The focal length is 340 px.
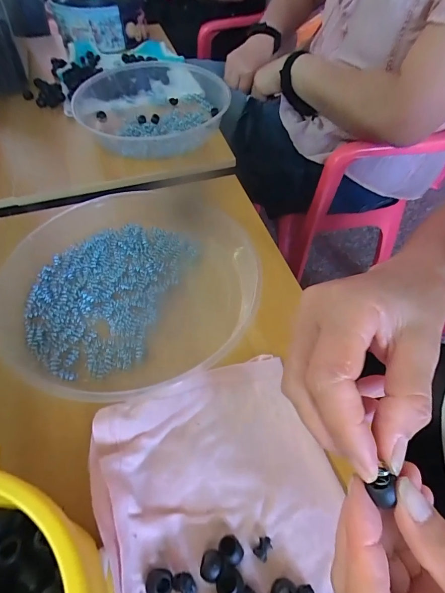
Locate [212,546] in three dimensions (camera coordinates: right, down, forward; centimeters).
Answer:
(-0.6, 15.6, 21.0)

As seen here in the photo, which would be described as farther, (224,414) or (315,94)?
(315,94)

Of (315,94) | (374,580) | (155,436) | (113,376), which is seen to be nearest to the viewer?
(374,580)

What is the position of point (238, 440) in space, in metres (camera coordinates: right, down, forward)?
(0.012, 0.106, 0.250)

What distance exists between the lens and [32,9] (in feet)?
2.507

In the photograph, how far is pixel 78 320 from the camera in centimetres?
31.0

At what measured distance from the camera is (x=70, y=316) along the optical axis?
31.2 centimetres

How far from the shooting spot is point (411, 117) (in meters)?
0.497

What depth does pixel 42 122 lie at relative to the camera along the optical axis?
55.7cm

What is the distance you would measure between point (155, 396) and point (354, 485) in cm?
14.2

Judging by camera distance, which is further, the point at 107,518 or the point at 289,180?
the point at 289,180

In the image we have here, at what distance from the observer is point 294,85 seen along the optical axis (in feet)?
1.928

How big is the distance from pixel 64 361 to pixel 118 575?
0.158m

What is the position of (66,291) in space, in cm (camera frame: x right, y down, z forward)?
(-15.2, -0.5, 33.0)

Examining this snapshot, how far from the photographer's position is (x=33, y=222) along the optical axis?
418 millimetres

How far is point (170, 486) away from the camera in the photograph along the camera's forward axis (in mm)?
228

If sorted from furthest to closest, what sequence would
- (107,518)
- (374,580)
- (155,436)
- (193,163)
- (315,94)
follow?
(315,94) → (193,163) → (155,436) → (107,518) → (374,580)

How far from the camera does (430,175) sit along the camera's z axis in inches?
26.04

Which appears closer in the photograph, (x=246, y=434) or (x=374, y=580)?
(x=374, y=580)

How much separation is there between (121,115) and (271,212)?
13.67 inches

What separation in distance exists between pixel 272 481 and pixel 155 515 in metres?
0.080

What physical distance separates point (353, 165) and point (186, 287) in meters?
0.460

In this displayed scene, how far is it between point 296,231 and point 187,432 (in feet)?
2.006
